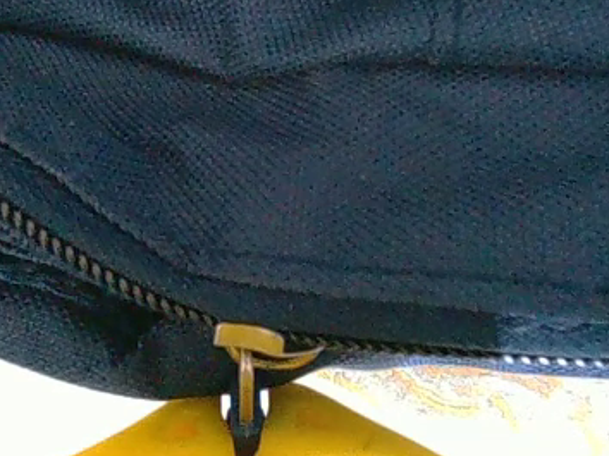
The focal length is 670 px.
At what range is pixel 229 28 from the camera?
0.276 feet

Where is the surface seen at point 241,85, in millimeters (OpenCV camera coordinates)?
(-8, -19, 87)

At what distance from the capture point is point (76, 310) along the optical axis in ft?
0.278

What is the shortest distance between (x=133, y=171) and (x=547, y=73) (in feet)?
0.180

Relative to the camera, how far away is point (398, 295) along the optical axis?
0.285ft

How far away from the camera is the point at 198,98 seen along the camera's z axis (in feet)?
0.282

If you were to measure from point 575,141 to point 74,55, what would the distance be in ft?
0.218

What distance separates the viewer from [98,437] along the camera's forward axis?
138 mm

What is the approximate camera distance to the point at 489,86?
8.9 cm

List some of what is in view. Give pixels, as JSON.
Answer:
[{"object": "student bag", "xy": [372, 105]}]

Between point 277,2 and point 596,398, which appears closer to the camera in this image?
point 277,2

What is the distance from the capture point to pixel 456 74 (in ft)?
0.292

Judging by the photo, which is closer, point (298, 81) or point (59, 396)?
point (298, 81)

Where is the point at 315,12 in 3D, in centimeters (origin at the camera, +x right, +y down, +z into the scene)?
(0.1, -2.7, 8.4)

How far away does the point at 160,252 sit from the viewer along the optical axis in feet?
0.267

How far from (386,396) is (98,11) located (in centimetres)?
9.0
